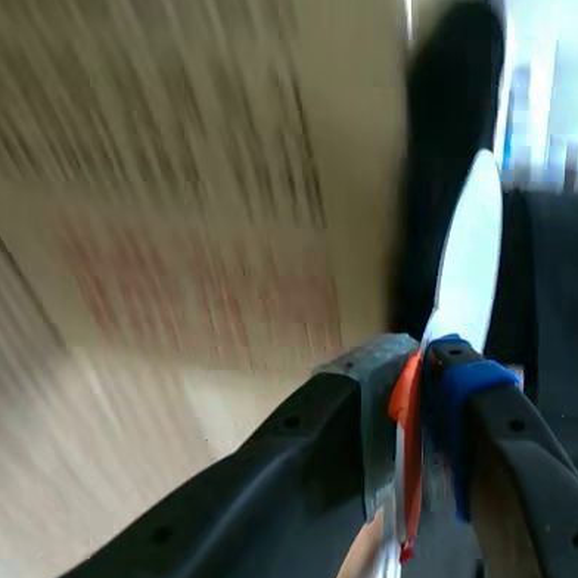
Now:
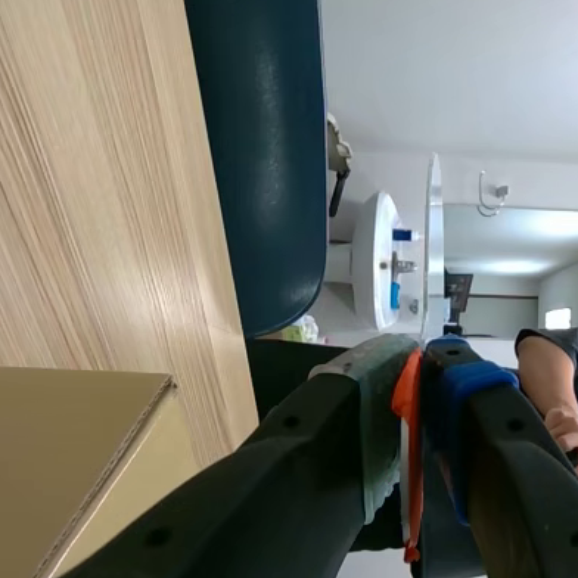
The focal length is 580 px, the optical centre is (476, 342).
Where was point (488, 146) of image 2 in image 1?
out of view
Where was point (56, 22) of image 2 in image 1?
out of view
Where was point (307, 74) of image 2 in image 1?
out of view
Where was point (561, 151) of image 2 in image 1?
out of view
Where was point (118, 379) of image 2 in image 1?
out of view
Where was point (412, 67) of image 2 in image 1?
out of view
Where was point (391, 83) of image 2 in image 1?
out of view
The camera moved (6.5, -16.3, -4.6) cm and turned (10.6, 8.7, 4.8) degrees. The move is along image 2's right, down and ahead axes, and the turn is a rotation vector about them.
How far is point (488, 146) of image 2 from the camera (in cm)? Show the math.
Same point in image 1: out of view, so can't triangulate
Depth by eye ~ 247.9 cm
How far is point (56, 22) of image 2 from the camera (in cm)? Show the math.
Same point in image 1: out of view, so can't triangulate
Depth by eye ~ 26.5 cm
